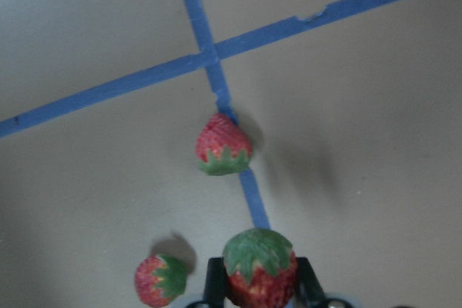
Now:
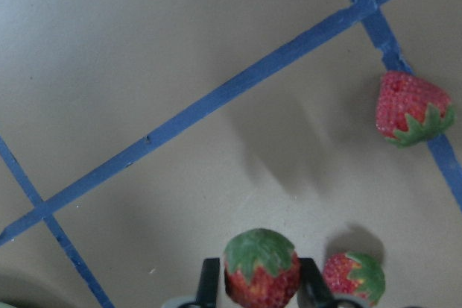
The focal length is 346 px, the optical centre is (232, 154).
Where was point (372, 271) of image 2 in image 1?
[172, 272]
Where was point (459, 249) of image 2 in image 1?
hidden
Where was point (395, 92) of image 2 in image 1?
[208, 129]
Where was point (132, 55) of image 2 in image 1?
[17, 44]
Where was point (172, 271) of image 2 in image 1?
[16, 244]
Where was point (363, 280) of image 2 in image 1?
[162, 278]
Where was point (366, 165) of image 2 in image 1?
[192, 184]
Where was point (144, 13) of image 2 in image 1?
[35, 11]
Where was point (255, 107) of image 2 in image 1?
[112, 115]
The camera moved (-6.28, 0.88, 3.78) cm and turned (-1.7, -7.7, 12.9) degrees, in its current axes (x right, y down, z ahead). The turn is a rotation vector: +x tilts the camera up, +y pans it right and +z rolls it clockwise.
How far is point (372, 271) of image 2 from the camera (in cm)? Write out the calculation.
Same point in image 1: (172, 272)
Lens distortion: small
Without the rotation = (172, 272) rotated by (1.7, 7.7, -12.9) degrees = (245, 265)
Disparity in x = 245 − 372 = -127 px
Pixels from centre = 245 − 232 = 13 px
Depth = (focal length × move right − pixels from centre × move ahead) / disparity = (346 × (-6.28) − 13 × 3.78) / (-127) = (-2172.88 − 49.14) / (-127) = -2222.02 / (-127) = 17.5 cm
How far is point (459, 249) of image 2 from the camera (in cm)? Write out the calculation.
Same point in image 1: hidden, so can't triangulate
Estimated depth ≈ 18.2 cm
